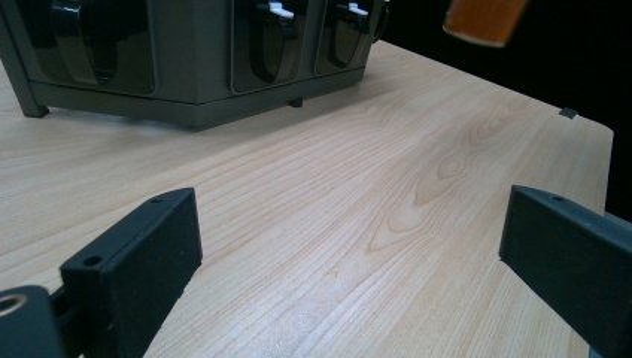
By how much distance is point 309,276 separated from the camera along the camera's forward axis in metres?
0.201

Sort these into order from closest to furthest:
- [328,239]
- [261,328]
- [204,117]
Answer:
1. [261,328]
2. [328,239]
3. [204,117]

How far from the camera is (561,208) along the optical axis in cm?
8.0

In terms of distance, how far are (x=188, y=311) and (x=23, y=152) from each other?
19.4cm

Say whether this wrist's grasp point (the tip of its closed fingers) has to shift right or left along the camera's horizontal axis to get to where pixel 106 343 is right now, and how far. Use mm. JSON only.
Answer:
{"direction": "left", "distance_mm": 48}

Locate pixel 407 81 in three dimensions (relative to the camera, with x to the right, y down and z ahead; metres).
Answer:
(0.147, -0.159, 0.521)

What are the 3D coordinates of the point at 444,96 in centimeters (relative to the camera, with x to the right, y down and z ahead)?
(19.7, -12.8, 49.6)

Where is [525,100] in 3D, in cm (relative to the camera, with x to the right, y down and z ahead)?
(36.1, -13.7, 55.5)

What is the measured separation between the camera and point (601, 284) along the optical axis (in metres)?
0.070

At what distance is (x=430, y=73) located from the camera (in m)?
0.580

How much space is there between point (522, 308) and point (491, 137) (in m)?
0.253

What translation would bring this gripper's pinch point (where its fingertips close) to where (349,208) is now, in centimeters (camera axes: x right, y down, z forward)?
(1.7, 1.5, 14.9)

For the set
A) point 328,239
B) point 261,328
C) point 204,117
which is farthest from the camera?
point 204,117

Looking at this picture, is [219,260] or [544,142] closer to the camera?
[219,260]

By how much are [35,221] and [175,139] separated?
125 mm

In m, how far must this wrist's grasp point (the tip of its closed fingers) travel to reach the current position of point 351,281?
0.108

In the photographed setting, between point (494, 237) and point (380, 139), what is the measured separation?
15.2 cm

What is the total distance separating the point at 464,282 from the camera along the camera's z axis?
8.64 inches

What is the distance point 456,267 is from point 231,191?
0.578 feet

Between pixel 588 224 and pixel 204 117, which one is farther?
pixel 204 117

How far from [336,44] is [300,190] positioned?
18.2 centimetres

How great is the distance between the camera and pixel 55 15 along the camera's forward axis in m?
0.210

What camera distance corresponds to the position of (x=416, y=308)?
0.197 m

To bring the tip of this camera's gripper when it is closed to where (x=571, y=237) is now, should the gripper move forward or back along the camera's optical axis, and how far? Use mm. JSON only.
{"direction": "back", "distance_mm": 38}

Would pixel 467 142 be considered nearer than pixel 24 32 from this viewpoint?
No

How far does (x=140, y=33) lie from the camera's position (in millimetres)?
238

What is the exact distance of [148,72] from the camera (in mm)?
256
